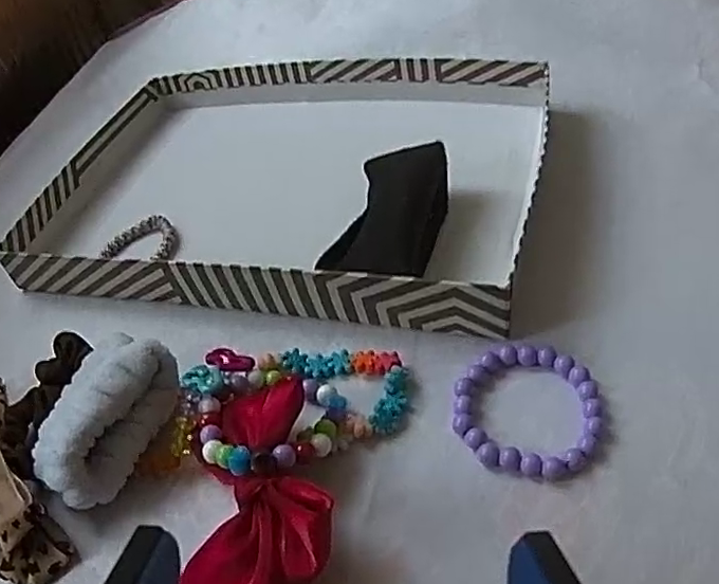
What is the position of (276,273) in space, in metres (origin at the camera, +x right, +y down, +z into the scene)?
(-0.039, -0.009, 0.308)

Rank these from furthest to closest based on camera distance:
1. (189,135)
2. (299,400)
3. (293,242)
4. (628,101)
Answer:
(189,135)
(628,101)
(293,242)
(299,400)

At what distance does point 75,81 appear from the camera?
0.640 m

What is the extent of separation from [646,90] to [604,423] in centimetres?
29.9

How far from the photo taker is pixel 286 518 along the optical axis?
0.727 ft

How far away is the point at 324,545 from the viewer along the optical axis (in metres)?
0.214

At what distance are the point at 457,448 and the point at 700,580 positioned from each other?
11.6 centimetres

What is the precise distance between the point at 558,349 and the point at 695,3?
38.4 centimetres

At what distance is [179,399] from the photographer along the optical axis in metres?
0.285

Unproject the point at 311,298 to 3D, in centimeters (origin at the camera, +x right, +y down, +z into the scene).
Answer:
(-2.3, 0.3, 31.6)

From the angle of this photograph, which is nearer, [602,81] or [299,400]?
[299,400]

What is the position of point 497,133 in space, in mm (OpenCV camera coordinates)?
(93, -108, 423)

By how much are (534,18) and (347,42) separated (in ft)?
0.527

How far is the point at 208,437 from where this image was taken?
261 millimetres

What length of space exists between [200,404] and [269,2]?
0.457 m

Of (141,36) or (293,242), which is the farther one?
(141,36)

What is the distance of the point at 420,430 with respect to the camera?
274 millimetres

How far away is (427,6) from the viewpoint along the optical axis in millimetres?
526

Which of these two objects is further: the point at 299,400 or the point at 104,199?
the point at 104,199

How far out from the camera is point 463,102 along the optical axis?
0.457 metres

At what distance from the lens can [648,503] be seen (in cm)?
23.1

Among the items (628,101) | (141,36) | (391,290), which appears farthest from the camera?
(141,36)
